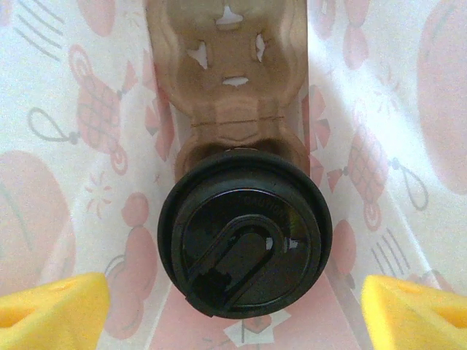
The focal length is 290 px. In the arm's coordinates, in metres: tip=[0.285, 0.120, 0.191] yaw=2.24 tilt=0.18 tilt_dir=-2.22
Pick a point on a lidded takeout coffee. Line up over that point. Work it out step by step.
Lidded takeout coffee: at (244, 251)
Going straight down, the gripper lands at: (239, 235)
Error right in the image ≈ 0.002 m
Error up in the image ≈ -0.008 m
Image right, in the arm's axes = (cos(yaw), sin(yaw)) = (cos(2.24), sin(2.24)) = (-0.620, 0.784)
Image up, in the arm's axes = (-sin(yaw), cos(yaw)) = (-0.784, -0.620)
Move = error right × image right + error up × image up = 0.002 × (-0.620, 0.784) + (-0.008) × (-0.784, -0.620) = (0.005, 0.007) m
Target = tip + move = (0.285, 0.120) + (0.005, 0.007) = (0.290, 0.127) m
Length of the move = √(0.005² + 0.007²) = 0.009 m
Lined up already (within 0.02 m)? 0.009 < 0.02, so yes
